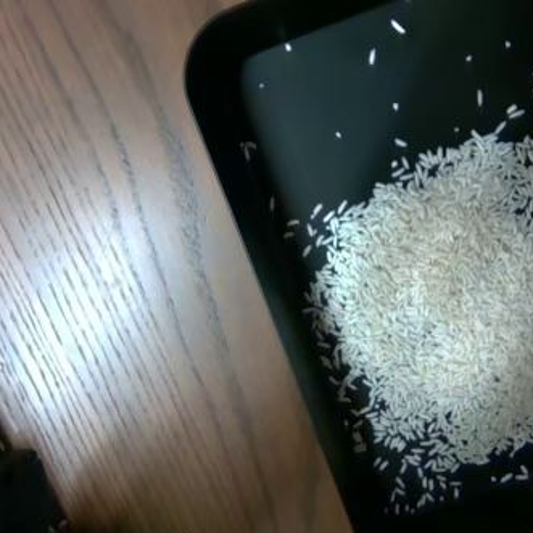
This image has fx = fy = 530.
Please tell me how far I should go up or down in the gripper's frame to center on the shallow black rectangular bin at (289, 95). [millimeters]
up 48
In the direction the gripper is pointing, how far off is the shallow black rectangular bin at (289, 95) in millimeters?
175
